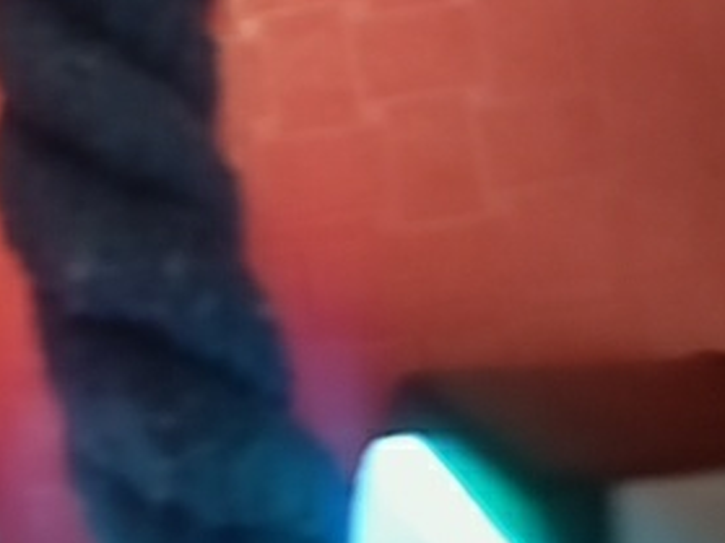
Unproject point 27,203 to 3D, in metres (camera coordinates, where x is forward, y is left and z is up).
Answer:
(0.057, 0.023, 0.004)

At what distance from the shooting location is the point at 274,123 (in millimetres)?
66

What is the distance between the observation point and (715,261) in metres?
0.07

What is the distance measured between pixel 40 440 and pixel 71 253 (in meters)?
0.02

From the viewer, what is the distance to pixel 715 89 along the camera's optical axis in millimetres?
71

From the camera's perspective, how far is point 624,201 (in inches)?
2.79

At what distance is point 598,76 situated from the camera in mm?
70

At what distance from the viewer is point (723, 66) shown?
7.1cm

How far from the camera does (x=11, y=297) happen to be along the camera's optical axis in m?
0.07

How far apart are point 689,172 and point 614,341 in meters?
0.01

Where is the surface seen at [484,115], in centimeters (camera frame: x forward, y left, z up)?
(6.9, -1.0, 1.2)

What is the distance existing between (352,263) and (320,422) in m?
0.01

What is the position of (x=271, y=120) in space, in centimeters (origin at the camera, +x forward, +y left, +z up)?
(6.6, 0.7, 1.2)

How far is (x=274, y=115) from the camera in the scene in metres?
0.07

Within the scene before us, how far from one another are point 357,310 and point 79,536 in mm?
28

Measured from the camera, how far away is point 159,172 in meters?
0.06
